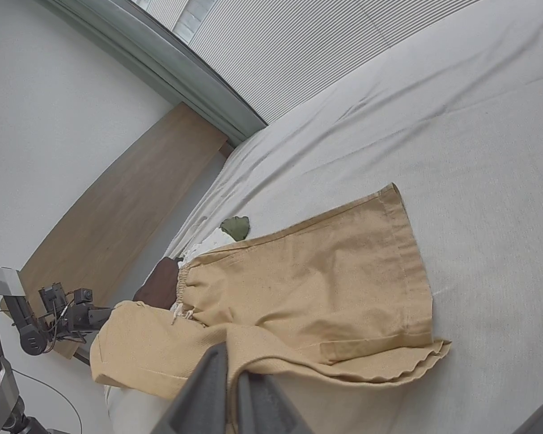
Operator: What distance is pixel x=308, y=86 from the camera at?
[A] 176.9 cm
[B] 113.1 cm
Robot: [B] 113.1 cm
Operator: How far is pixel x=202, y=238 to pixel x=147, y=85?
[A] 205.4 cm
[B] 118.5 cm
[C] 68.4 cm
[D] 39.4 cm
Robot: [B] 118.5 cm
Operator: What distance is there between pixel x=204, y=204 and pixel x=308, y=86?
[A] 140.9 cm
[B] 26.3 cm
[C] 80.5 cm
[D] 46.0 cm
Robot: [C] 80.5 cm
Operator: How far into the scene is pixel x=202, y=238, counting from the camera?
[A] 76.3 cm
[B] 35.4 cm
Robot: [A] 76.3 cm
Operator: Please report how much more distance separates the camera from pixel x=162, y=175 than from pixel x=173, y=242.
[A] 15.8 cm
[B] 8.4 cm
Robot: [A] 15.8 cm
